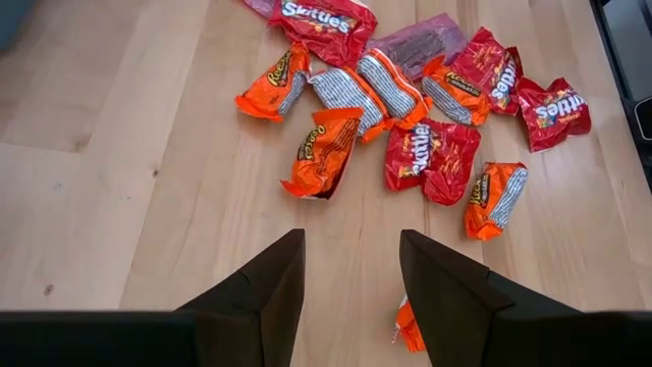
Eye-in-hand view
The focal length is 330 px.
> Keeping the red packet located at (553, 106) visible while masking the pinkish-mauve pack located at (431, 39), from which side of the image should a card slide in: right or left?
left
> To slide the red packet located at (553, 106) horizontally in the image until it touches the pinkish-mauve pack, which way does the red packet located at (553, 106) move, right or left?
left
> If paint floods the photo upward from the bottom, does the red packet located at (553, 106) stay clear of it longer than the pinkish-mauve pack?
no
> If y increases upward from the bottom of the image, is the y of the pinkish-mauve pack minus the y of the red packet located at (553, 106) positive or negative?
positive
